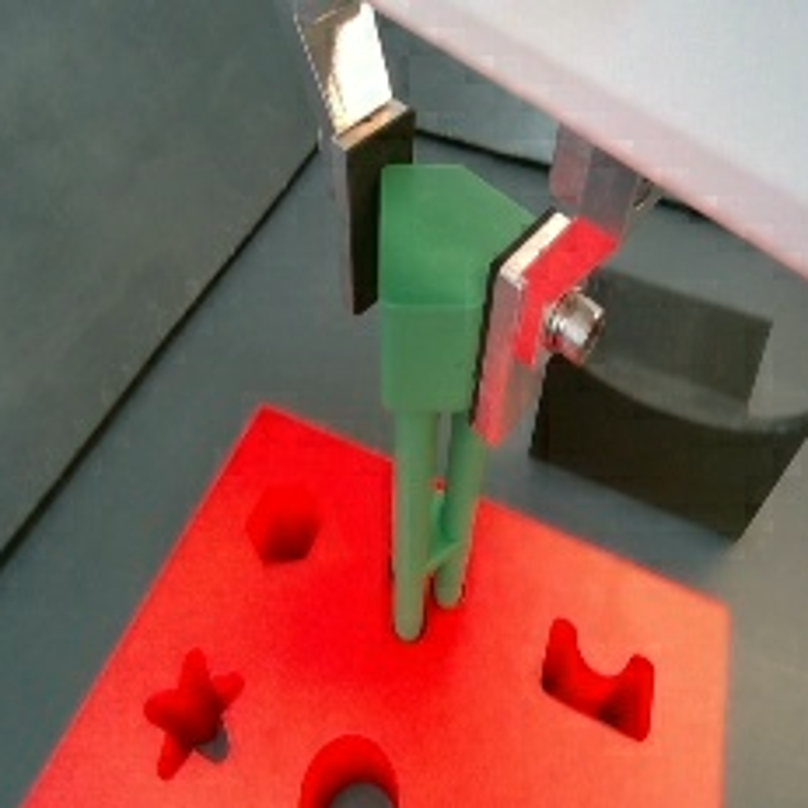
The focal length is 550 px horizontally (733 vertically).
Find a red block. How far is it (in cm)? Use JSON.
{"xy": [522, 760], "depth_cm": 19.8}
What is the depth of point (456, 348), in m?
0.12
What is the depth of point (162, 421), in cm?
34.5
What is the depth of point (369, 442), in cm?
33.3
